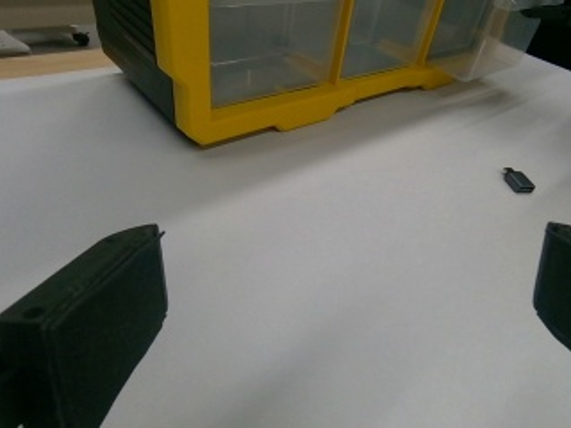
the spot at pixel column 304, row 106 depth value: 29.5 cm
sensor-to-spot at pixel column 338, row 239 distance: 21.9 cm
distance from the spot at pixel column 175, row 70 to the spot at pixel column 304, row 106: 10.8 cm
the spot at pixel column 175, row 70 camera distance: 21.7 cm
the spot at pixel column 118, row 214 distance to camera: 21.6 cm
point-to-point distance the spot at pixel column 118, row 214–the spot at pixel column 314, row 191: 11.6 cm
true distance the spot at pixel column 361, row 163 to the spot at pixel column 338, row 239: 8.4 cm
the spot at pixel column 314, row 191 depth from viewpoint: 24.9 cm
